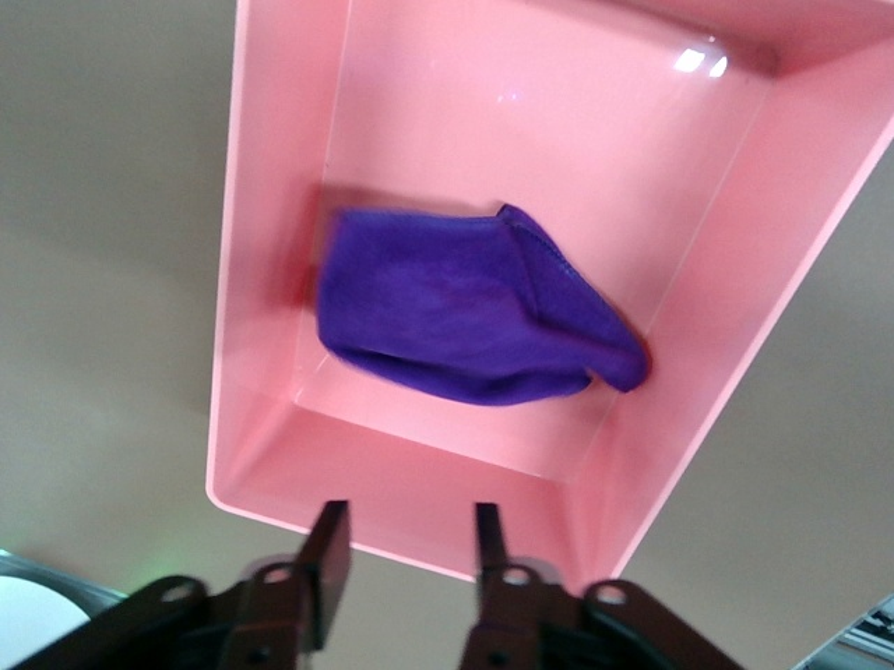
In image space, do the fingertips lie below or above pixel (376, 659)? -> above
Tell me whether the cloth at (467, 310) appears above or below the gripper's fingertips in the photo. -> above
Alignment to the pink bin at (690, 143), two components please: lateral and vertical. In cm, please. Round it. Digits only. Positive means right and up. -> [14, 15]
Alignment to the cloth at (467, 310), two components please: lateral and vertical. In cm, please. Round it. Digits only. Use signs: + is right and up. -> [2, 6]
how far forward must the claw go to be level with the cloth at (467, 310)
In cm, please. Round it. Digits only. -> 16
